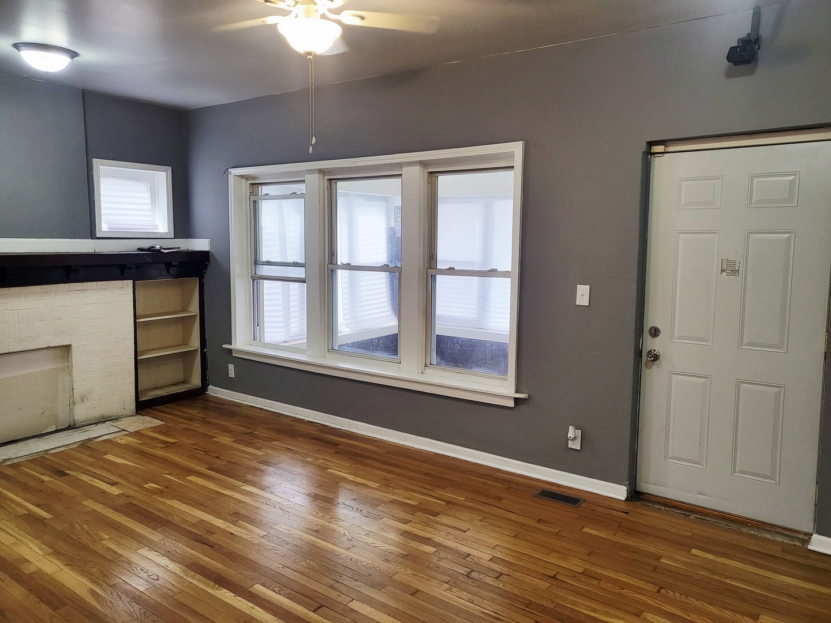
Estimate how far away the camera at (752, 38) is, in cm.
309.1
